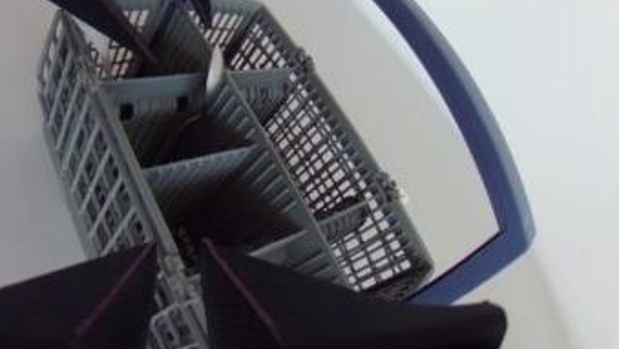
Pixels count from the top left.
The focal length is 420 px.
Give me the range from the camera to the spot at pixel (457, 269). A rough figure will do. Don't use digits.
Fifteen centimetres
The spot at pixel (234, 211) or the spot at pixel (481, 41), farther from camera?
The spot at pixel (481, 41)
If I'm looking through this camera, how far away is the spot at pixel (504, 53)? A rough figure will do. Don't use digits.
Sixty-one centimetres
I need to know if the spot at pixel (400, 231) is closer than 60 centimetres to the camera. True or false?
True
